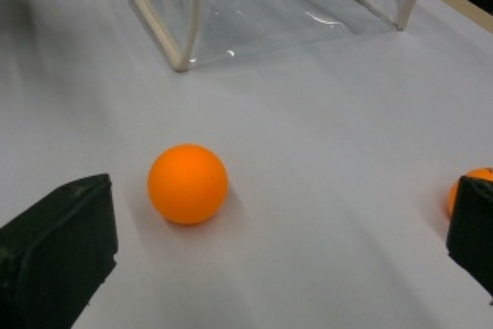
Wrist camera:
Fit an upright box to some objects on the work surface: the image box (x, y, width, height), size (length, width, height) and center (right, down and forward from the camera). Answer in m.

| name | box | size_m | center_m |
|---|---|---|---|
| orange ball | [147, 144, 81, 81] | [0.034, 0.031, 0.036] | [-0.029, 0.014, 0.171] |

